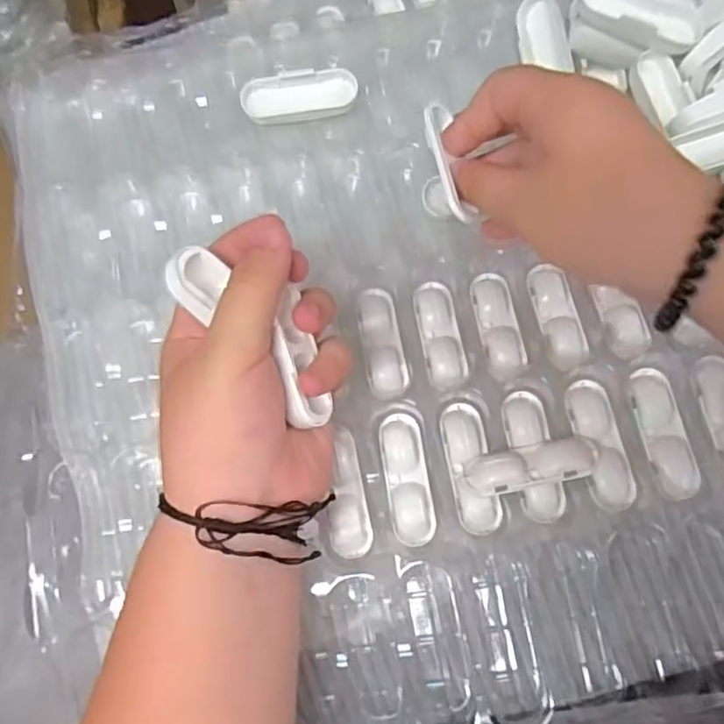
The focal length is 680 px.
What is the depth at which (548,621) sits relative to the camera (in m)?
0.310

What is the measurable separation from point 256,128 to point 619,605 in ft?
1.039

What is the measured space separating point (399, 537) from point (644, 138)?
0.200m

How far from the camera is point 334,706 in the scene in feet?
1.056

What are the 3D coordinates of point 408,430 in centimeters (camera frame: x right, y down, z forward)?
(2.3, 3.4, 33.2)

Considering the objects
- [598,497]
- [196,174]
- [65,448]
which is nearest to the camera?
[598,497]

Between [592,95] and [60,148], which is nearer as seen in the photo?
[592,95]

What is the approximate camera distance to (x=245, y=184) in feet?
1.270

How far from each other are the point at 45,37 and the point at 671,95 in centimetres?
47.2

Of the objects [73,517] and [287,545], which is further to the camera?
[73,517]

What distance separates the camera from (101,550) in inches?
13.50

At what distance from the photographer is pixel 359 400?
0.342 meters

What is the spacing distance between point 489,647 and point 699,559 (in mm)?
104

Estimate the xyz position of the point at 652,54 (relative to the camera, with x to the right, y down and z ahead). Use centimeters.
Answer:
(15.6, -16.5, 36.5)

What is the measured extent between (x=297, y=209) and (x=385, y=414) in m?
0.130

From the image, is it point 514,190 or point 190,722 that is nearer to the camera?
point 190,722

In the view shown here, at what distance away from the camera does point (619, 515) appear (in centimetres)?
31.4

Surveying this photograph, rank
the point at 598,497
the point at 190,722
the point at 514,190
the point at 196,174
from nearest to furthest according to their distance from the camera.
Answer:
1. the point at 190,722
2. the point at 514,190
3. the point at 598,497
4. the point at 196,174

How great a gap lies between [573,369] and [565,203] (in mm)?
103

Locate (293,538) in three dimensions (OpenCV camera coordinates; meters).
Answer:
(-0.028, 0.071, 0.273)

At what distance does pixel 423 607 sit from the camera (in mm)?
316

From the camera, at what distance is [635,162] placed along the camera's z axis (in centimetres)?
25.2

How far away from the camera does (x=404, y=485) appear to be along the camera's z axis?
0.326m
